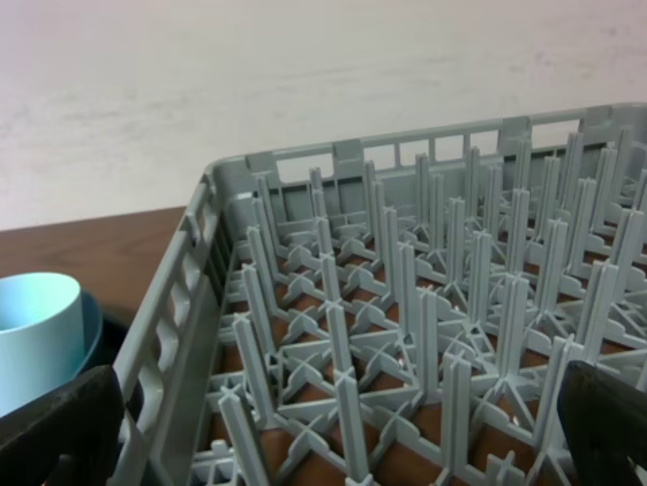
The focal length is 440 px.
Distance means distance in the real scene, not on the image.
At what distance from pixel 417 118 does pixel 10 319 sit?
486mm

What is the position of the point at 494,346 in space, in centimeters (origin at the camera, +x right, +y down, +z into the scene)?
(12.6, 7.6, 31.9)

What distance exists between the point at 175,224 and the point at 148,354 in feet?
1.185

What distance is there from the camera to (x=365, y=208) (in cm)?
47.8

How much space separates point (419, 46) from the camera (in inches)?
20.97

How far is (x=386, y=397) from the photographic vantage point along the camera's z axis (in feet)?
0.910

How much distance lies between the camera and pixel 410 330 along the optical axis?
0.325 metres

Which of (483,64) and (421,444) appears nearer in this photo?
(421,444)

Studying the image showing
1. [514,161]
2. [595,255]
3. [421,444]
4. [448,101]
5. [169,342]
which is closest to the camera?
[421,444]

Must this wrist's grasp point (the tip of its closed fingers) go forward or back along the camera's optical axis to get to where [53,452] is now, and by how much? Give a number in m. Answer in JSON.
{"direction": "back", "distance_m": 0.019}

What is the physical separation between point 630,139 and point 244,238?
438 millimetres

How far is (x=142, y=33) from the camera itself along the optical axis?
1.689 feet

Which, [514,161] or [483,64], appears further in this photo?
[483,64]

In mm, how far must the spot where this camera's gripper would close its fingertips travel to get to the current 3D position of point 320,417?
189

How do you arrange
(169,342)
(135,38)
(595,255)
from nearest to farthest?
(169,342)
(595,255)
(135,38)

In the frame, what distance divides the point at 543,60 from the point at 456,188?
0.775 feet

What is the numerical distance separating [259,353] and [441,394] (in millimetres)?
120

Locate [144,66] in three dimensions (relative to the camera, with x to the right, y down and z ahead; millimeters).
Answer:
(-216, -213, 533)

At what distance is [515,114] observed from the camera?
1.895 feet

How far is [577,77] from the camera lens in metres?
0.557

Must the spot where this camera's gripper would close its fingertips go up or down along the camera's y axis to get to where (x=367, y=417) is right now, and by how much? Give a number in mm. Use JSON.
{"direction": "down", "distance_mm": 75}

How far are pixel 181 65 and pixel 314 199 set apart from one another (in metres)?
0.247

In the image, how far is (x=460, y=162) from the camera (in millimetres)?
470

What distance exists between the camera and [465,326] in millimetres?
325

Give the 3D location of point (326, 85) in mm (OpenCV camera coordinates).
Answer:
(5, -198, 551)

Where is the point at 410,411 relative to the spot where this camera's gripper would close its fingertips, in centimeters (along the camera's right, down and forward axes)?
(5.1, 7.0, 17.4)

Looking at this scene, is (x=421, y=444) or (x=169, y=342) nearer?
(x=421, y=444)
